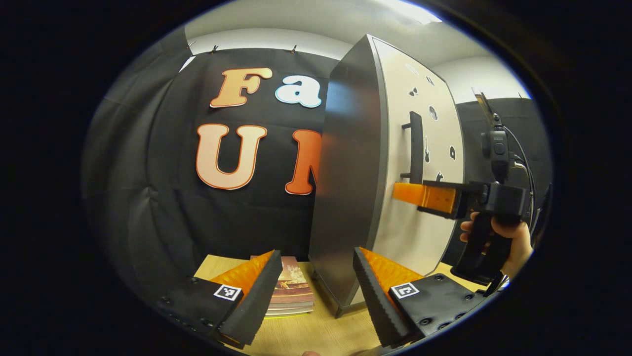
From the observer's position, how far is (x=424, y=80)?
0.271 meters

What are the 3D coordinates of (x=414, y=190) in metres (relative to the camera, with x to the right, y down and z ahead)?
(0.138, 0.016, 0.188)

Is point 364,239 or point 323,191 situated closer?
point 364,239

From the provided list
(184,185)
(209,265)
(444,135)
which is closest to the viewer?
(444,135)

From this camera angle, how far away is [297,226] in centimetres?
64.5

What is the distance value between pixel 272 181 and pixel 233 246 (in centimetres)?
39.1

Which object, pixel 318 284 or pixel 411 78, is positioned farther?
pixel 318 284

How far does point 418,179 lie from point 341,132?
253 millimetres

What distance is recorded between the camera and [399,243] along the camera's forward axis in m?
0.256

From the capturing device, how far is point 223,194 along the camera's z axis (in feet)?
1.892

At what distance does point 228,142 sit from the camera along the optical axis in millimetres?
572

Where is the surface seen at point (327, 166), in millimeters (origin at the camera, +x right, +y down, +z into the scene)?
(39, -45, 470)

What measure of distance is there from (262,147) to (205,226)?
0.488 m

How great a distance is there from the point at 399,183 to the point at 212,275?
2.292ft

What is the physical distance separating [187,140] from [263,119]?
37.7cm

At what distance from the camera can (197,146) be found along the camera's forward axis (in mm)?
539

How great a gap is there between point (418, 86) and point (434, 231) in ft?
1.357

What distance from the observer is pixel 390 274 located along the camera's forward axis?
8.5 cm

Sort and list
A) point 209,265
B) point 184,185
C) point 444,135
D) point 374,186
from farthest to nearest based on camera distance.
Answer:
1. point 184,185
2. point 209,265
3. point 444,135
4. point 374,186

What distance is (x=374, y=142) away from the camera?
25.6 cm

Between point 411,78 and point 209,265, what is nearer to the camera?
point 411,78

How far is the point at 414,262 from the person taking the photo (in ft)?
0.936

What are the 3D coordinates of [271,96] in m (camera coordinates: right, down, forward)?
(-0.201, -0.439, 0.619)
